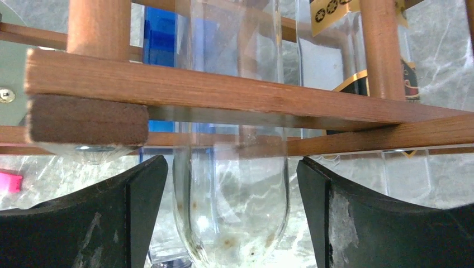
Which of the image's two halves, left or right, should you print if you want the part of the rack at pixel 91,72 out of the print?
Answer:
right
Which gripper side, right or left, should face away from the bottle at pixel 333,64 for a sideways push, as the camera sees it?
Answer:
left
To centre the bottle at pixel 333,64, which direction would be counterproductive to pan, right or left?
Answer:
left
